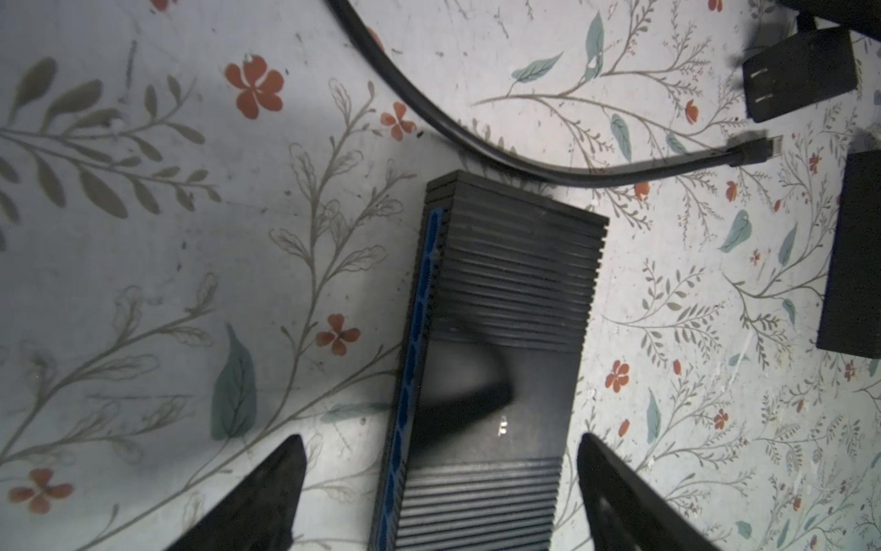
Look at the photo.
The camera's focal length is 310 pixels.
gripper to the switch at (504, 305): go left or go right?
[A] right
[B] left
A
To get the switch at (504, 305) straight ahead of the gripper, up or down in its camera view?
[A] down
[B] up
B
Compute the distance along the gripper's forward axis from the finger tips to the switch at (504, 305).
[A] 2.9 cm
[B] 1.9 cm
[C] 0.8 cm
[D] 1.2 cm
A
